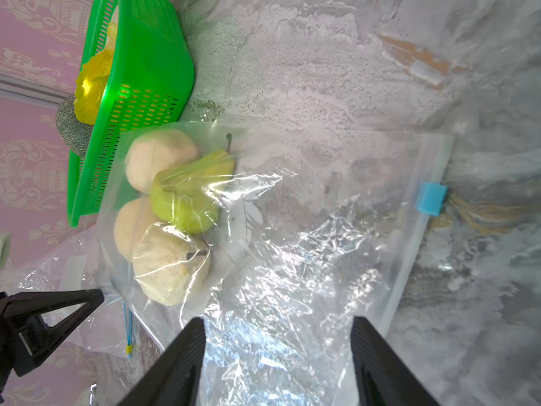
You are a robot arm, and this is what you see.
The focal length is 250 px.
you're the gripper. is the blue slider less than 60 millimeters from your fingertips?
[A] No
[B] Yes
A
